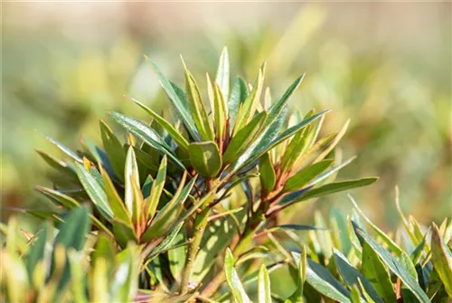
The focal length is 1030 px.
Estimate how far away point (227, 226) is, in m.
0.59
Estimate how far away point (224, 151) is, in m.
0.53
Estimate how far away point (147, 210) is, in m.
0.49
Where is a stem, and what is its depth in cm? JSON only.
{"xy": [193, 247], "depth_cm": 52.7}
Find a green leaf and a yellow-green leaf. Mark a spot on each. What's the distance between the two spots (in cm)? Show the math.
Green leaf: at (272, 140), depth ≈ 51.6 cm
Yellow-green leaf: at (205, 158), depth ≈ 50.9 cm
Gap across the image ≈ 3.4 cm
Depth gap = 51.6 - 50.9 = 0.7 cm
Straight-line distance = √(gap across the image² + depth gap²) = √(3.4² + 0.7²) = 3.5 cm
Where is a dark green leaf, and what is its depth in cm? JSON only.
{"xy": [176, 100], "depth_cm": 53.0}
